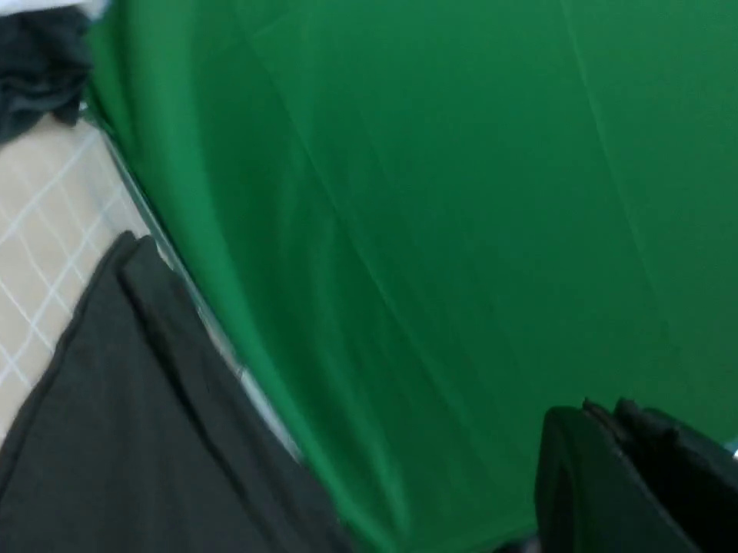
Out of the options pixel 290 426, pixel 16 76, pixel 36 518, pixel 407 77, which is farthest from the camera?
pixel 290 426

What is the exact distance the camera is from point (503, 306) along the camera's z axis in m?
0.689

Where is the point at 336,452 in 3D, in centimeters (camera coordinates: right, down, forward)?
(-3.8, 20.3, 79.5)

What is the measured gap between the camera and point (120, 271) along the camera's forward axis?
0.543 metres

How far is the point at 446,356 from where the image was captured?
0.728m

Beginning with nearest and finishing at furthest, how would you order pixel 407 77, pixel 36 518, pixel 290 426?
1. pixel 36 518
2. pixel 407 77
3. pixel 290 426

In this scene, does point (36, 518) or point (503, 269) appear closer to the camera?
point (36, 518)

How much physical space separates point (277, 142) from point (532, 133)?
22.1 centimetres

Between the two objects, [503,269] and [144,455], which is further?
[503,269]

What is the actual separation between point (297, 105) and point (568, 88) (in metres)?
0.225

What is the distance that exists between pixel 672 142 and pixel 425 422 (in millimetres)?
379

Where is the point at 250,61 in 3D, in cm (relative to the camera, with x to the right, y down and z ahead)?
(-9.9, -17.9, 57.7)

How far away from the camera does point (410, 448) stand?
0.794 meters

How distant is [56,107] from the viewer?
503 mm

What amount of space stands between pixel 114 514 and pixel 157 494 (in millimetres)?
57

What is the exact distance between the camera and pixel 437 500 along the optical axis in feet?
2.711

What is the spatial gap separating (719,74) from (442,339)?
336 millimetres

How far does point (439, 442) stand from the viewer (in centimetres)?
78.6

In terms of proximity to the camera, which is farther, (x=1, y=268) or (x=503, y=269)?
(x=503, y=269)

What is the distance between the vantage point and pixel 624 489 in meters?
0.086

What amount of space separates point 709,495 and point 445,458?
0.731 metres

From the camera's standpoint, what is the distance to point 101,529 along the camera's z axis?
385 millimetres

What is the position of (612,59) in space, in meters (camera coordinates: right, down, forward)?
(0.193, -0.173, 0.566)
